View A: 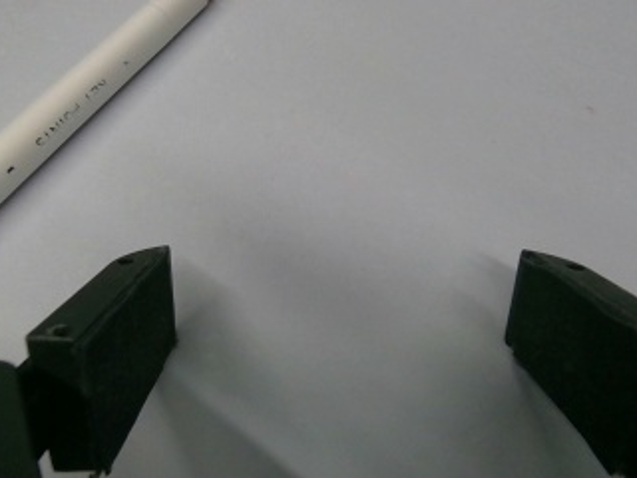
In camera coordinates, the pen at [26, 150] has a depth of 4.6 inches.
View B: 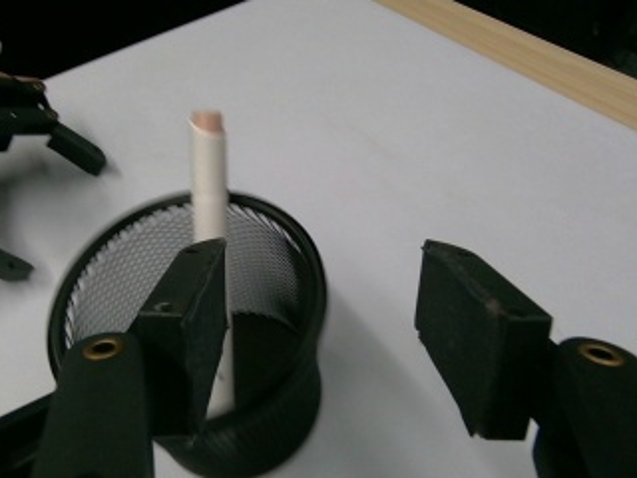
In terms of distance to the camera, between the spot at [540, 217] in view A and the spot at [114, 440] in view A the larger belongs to the spot at [540, 217] in view A.
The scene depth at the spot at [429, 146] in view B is 12.5 inches.
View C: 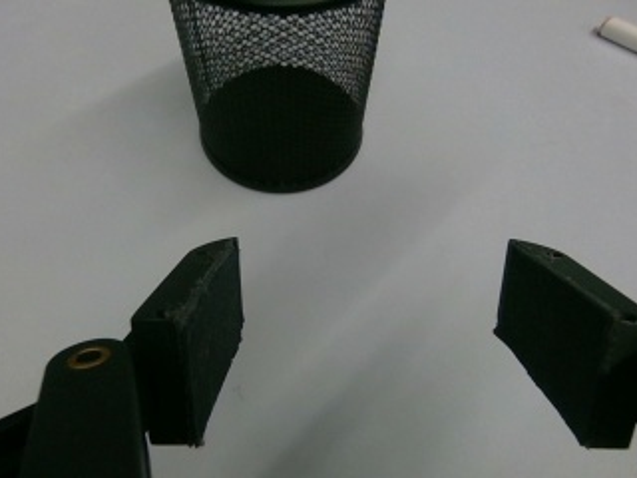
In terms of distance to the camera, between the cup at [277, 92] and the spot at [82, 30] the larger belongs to the spot at [82, 30].
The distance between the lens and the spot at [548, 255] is 3.4 inches.
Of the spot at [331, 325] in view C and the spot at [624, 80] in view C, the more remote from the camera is the spot at [624, 80] in view C.
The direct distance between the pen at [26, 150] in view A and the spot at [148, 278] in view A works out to 2.9 inches.
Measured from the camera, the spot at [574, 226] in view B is 10.8 inches away.
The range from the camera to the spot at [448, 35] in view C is 10.9 inches.
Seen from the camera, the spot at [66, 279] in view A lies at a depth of 4.2 inches.
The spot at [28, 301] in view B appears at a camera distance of 9.6 inches.
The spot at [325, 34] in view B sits 16.1 inches from the camera.
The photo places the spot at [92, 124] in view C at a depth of 9.0 inches.
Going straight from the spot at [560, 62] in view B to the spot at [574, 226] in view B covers 7.4 inches.
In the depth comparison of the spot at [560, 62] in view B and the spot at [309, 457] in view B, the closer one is the spot at [309, 457] in view B.
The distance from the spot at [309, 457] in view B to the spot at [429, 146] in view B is 8.7 inches.
